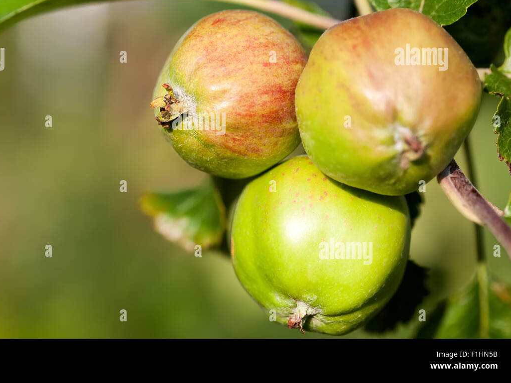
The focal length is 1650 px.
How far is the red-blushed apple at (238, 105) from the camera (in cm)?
46.2
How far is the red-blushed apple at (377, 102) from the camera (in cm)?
43.8
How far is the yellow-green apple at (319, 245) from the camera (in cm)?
45.9
